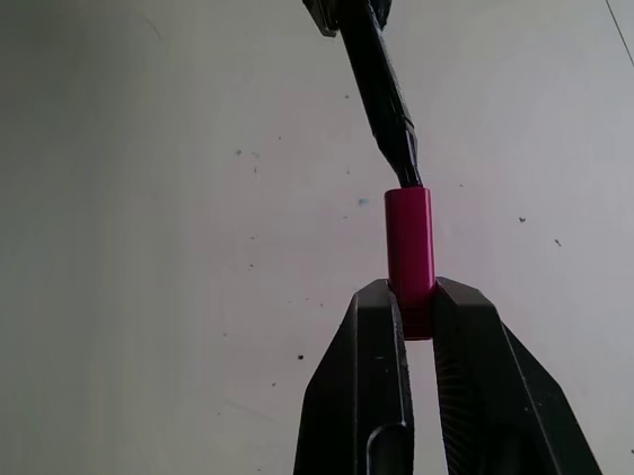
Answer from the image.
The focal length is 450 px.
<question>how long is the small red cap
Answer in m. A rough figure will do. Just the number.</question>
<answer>0.03</answer>
